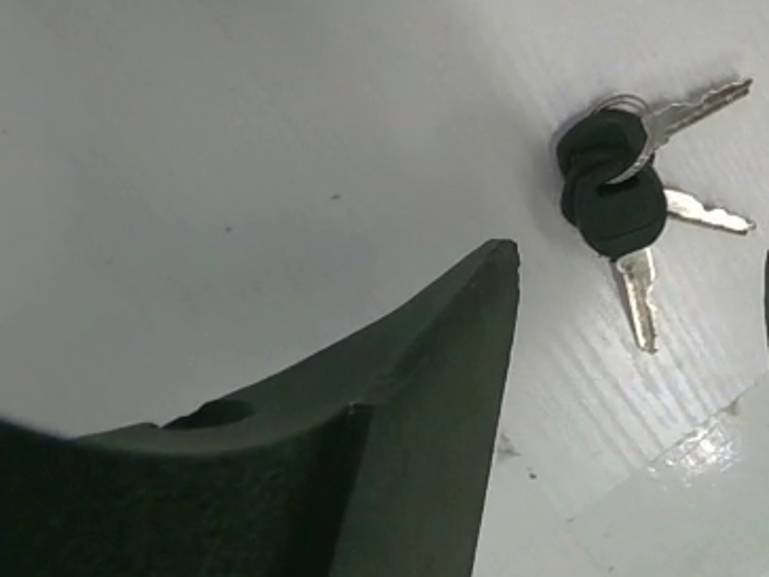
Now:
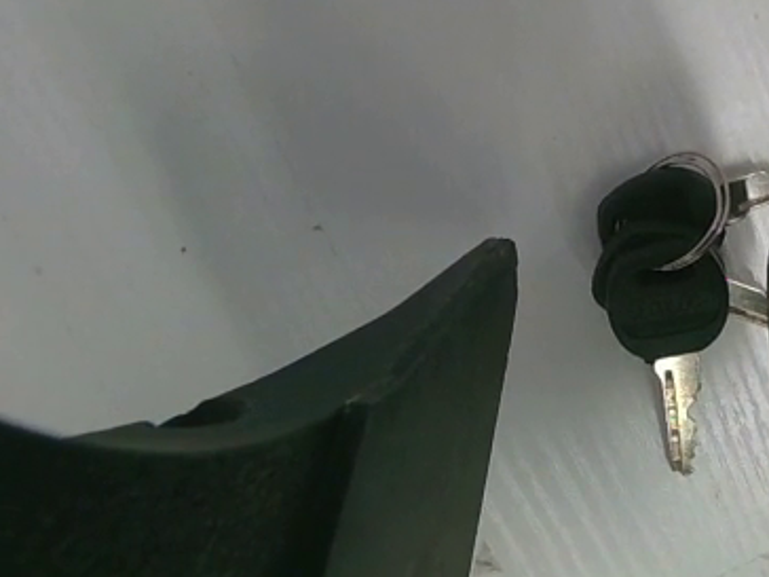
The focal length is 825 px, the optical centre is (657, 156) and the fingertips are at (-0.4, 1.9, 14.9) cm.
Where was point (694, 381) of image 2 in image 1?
[648, 272]
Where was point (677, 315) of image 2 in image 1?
[629, 218]
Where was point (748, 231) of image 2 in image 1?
[672, 151]
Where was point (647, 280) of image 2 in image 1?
[602, 192]
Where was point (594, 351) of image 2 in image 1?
[567, 252]
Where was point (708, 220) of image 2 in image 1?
[642, 144]
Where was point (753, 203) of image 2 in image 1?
[673, 131]
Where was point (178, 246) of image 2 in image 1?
[222, 225]
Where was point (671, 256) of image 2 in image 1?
[618, 171]
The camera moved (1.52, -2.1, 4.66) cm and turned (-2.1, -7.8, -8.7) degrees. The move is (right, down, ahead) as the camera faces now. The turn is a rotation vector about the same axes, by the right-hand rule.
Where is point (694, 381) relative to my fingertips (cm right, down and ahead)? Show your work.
Match in image 1: (648, 272)
Lens distortion: small
Corrected for the turn = (648, 272) rotated by (2.1, 7.8, 8.7) degrees = (745, 248)
Parallax in y = 248 - 381 = -133 px
Pixels from centre = 248 - 156 = 92 px
Depth = (focal length × move down - pixels from centre × move ahead) / parallax = (825 × (-2.1) - 92 × 4.66) / (-133) = (-1732.5 - 428.72) / (-133) = -2161.22 / (-133) = 16.2 cm
Right of the camera = (x - centre x) × depth / focal length = (694 - 657) × 16.2 / 825 = 0.7 cm
Down from the camera = (y - centre y) × depth / focal length = (381 - 156) × 16.2 / 825 = 4.4 cm
From the fingertips = (right, down, depth) - fingertips = (0.7, 4.4, 16.2) - (-0.4, 1.9, 14.9) = (1.1, 2.5, 1.3) cm
Between the fingers? no
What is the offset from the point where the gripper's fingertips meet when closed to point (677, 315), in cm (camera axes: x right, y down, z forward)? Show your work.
Match in image 1: (629, 218)
Lens distortion: small
Corrected for the turn = (629, 218) rotated by (2.1, 7.8, 8.7) degrees = (734, 191)
Parallax in y = 191 - 315 = -124 px
Pixels from centre = 191 - 156 = 35 px
Depth = (focal length × move down - pixels from centre × move ahead) / parallax = (825 × (-2.1) - 35 × 4.66) / (-124) = (-1732.5 - 163.1) / (-124) = -1895.6 / (-124) = 15.3 cm
Right of the camera = (x - centre x) × depth / focal length = (677 - 657) × 15.3 / 825 = 0.4 cm
Down from the camera = (y - centre y) × depth / focal length = (315 - 156) × 15.3 / 825 = 2.9 cm
From the fingertips = (right, down, depth) - fingertips = (0.4, 2.9, 15.3) - (-0.4, 1.9, 14.9) = (0.8, 1.0, 0.4) cm
Between the fingers? yes
